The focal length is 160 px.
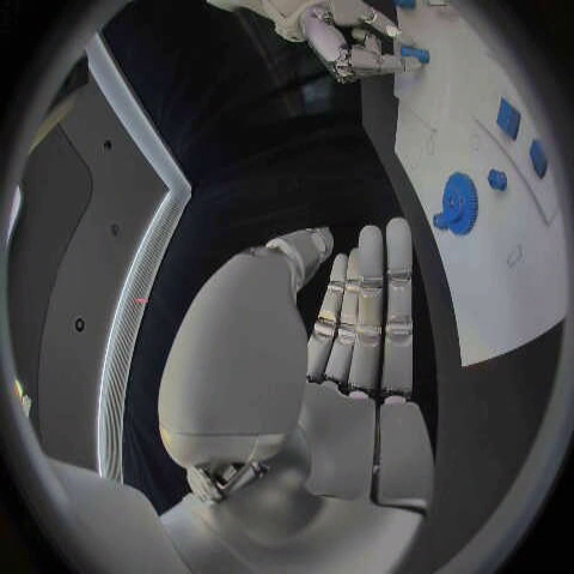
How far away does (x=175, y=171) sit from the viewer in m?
1.210

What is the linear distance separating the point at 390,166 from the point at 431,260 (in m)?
0.257

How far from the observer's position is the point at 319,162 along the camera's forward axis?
0.805 metres

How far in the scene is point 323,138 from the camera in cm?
85.9

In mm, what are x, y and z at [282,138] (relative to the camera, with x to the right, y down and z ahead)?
(-45, -833, 956)

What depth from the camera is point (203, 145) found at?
106.3 centimetres

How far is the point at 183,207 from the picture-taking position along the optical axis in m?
1.319

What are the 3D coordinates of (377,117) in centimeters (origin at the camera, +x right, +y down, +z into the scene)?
(26.4, -40.9, 34.6)

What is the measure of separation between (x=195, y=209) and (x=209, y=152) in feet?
1.368

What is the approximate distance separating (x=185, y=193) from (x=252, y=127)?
0.870 m

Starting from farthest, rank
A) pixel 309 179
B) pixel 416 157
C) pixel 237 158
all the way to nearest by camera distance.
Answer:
pixel 237 158 → pixel 309 179 → pixel 416 157

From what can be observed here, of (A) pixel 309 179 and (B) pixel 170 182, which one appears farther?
(B) pixel 170 182

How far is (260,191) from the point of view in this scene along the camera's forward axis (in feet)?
2.986

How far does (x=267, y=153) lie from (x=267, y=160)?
0.080 m

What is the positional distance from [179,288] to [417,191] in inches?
48.26

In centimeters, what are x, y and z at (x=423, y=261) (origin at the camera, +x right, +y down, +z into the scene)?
(27.1, -4.3, 26.2)

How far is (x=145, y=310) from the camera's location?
1.089 m

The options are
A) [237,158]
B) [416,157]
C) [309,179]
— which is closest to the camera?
[416,157]

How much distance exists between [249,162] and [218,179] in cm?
32.0

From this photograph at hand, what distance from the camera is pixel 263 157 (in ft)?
3.345

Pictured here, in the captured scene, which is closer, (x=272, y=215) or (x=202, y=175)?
(x=272, y=215)

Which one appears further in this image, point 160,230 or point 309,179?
point 160,230

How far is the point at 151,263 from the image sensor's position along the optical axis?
1.121 metres
